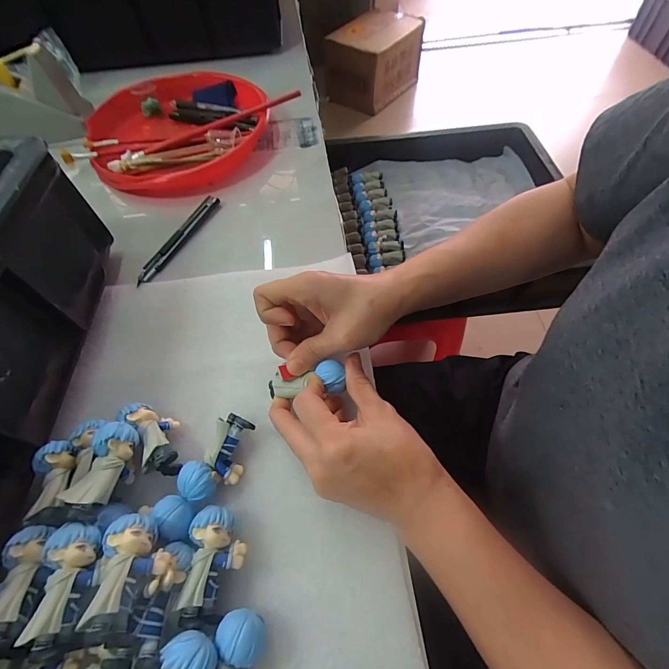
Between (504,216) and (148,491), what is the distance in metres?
0.350

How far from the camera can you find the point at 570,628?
0.632 feet

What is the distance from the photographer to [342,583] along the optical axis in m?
0.232

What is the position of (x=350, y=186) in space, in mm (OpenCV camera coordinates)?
(33, -302, 748)

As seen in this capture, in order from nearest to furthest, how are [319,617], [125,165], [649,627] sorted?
1. [649,627]
2. [319,617]
3. [125,165]

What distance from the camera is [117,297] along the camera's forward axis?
1.206 ft

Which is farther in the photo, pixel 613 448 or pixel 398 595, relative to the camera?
pixel 398 595

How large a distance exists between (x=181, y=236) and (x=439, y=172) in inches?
24.65

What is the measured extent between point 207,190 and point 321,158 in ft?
0.507

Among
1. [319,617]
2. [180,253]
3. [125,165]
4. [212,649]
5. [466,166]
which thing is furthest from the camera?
[466,166]

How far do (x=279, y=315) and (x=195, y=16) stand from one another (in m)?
0.658

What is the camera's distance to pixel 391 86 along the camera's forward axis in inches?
82.49

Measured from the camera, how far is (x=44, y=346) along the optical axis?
12.07 inches

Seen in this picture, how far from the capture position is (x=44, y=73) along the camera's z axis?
1.558ft

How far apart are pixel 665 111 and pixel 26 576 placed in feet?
1.536

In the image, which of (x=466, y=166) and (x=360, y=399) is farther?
(x=466, y=166)

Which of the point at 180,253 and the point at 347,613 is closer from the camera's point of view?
the point at 347,613

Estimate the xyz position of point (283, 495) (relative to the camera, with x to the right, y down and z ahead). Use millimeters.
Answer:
(-36, 115, 260)

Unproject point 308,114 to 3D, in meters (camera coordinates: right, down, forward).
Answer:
(-0.037, -0.322, 0.535)

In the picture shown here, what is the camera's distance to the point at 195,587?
21.1 centimetres

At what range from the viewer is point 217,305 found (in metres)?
0.353

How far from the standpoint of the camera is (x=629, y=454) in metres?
0.183

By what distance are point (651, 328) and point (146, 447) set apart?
308mm
